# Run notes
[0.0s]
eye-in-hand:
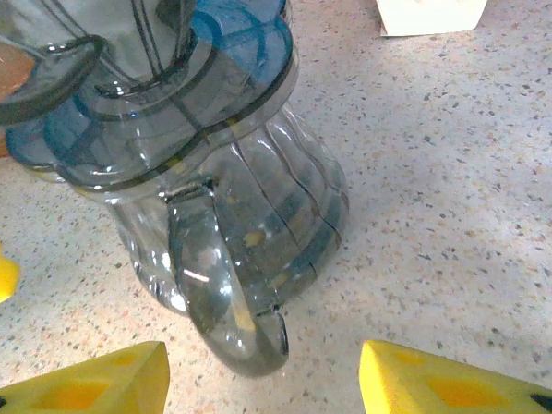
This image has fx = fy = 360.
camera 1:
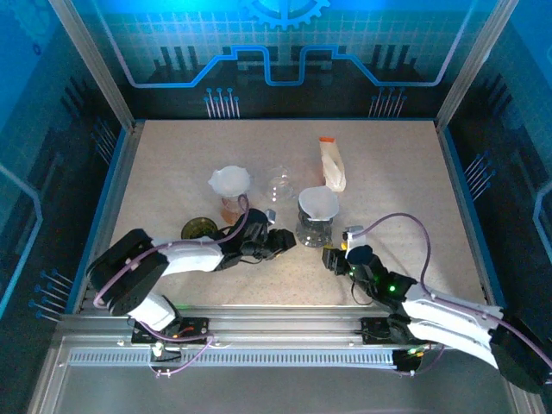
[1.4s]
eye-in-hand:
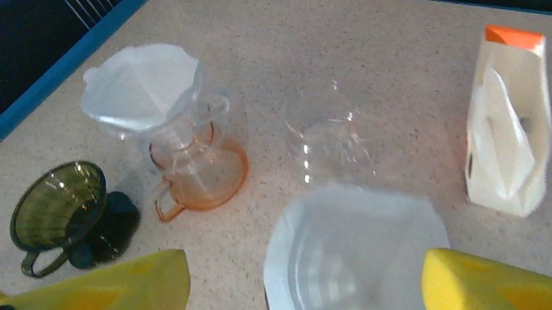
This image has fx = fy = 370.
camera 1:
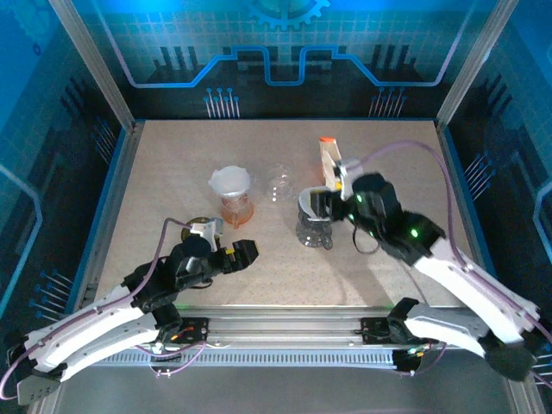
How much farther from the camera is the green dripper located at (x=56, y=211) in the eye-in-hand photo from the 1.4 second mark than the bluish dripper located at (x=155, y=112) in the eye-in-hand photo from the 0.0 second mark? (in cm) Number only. 32.7
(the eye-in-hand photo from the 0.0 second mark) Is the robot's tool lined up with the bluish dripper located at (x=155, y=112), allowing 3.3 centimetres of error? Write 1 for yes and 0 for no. 0
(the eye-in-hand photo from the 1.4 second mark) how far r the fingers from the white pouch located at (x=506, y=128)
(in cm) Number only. 29.7
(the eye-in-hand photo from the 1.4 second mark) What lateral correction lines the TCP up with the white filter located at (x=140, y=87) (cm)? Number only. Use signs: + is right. -14.1
